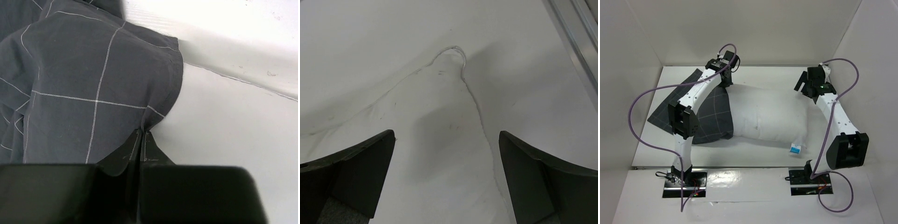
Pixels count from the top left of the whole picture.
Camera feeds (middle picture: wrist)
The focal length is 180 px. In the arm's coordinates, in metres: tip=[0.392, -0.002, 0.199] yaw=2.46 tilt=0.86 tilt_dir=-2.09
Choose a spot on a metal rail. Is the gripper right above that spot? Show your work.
Metal rail: at (574, 28)
Where the gripper would land: (468, 119)
Offset right in the picture ≈ 0.169 m
Offset up in the picture ≈ 0.150 m
Picture right, in the arm's axes = (cos(yaw), sin(yaw)) = (cos(2.46), sin(2.46)) = (-0.777, 0.630)
Picture up, in the arm's axes = (-sin(yaw), cos(yaw)) = (-0.630, -0.777)
Move = offset right × picture right + offset up × picture up = 0.169 × (-0.777, 0.630) + 0.150 × (-0.630, -0.777) = (-0.226, -0.010) m
New position = tip + move = (0.392, -0.002) + (-0.226, -0.010) = (0.166, -0.012) m
Length of the move = √((-0.226)² + (-0.010)²) = 0.226 m
Lined up (within 0.02 m)? 0.226 ≥ 0.02, so no
